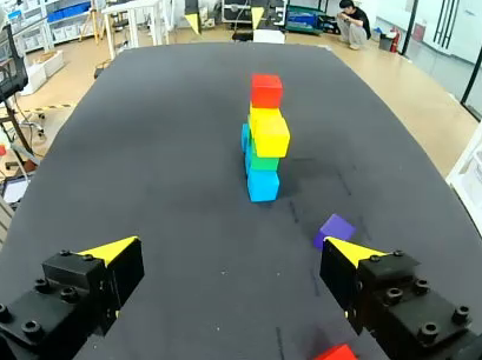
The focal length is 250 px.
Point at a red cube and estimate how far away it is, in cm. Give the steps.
Location: (265, 85)
Edges: (251, 91), (282, 91)
Size in pixels = 282 - 251 = 31 px
Actual size: about 3.3 cm
Depth = focal length * actual size / size in pixels = 250 * 3.3 / 31 = 26.6 cm
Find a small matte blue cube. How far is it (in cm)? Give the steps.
Location: (263, 182)
Edges: (248, 186), (278, 186)
Size in pixels = 278 - 248 = 30 px
Actual size: about 3.5 cm
Depth = focal length * actual size / size in pixels = 250 * 3.5 / 30 = 29.2 cm
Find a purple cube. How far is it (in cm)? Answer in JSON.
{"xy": [336, 227], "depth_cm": 23.2}
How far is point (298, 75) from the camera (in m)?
0.560
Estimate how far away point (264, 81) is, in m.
0.268
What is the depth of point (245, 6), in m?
3.299
